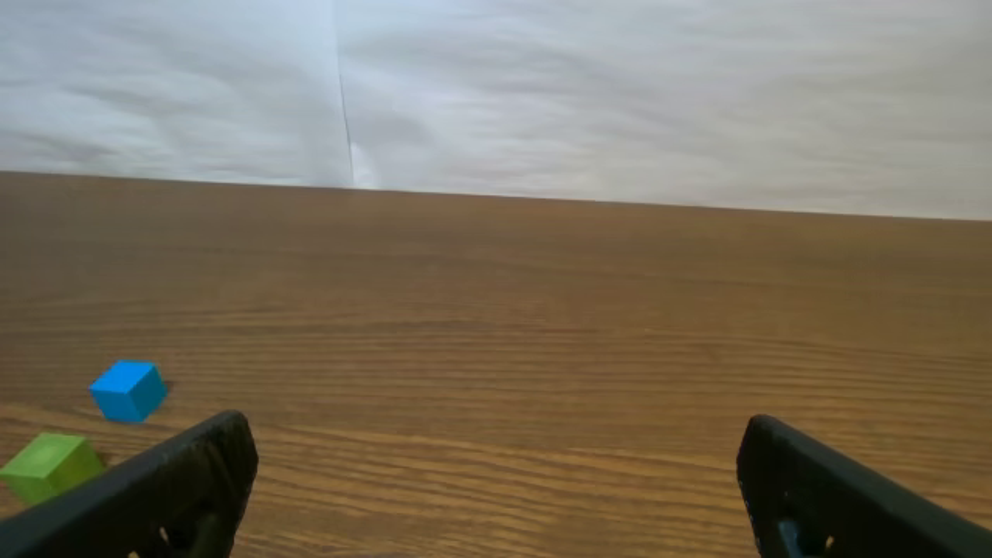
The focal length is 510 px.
Query: Sorting the image centre and the green cube at [50, 462] by x ascending, which comes first, the centre or the object?
A) the centre B) the object
Result: B
Query: Measured horizontally, which side edge of the photo is a shorter distance from the green cube at [50, 462]: left or right?
A) left B) right
Result: A
